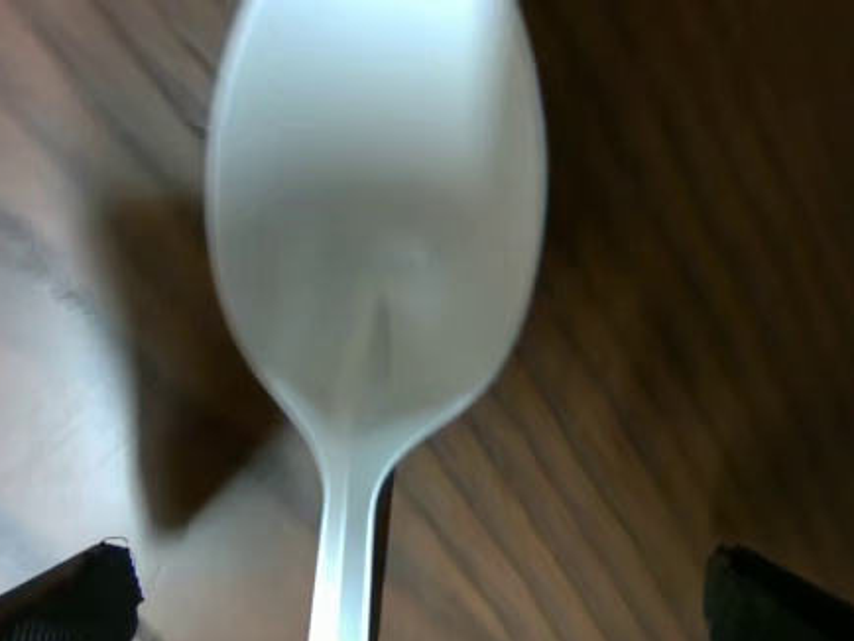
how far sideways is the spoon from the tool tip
left: 3mm
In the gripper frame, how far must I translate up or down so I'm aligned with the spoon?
up: 63mm
